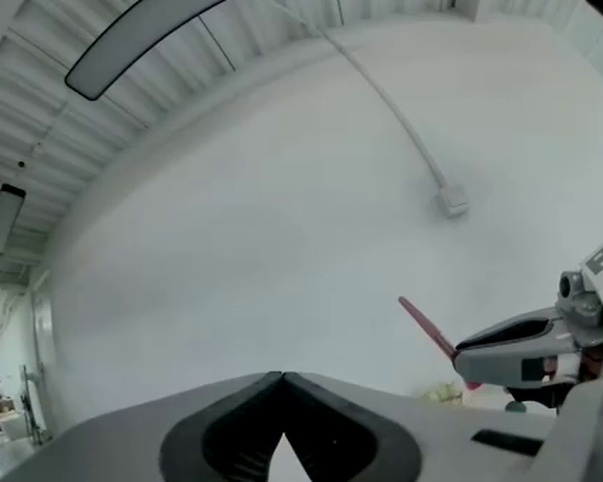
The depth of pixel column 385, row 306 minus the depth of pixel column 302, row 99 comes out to -27.3cm.
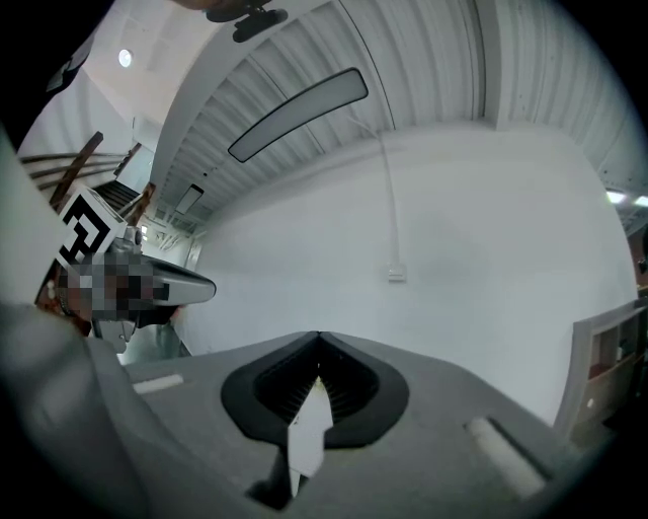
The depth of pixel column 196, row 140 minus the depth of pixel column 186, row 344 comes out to -58.6cm.
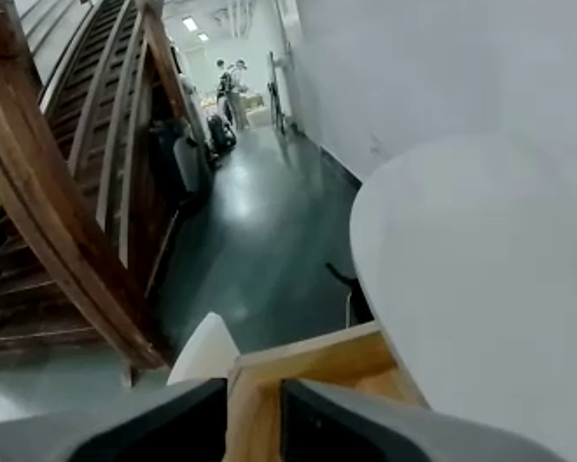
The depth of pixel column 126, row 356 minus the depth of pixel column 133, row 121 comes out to -59.6cm.
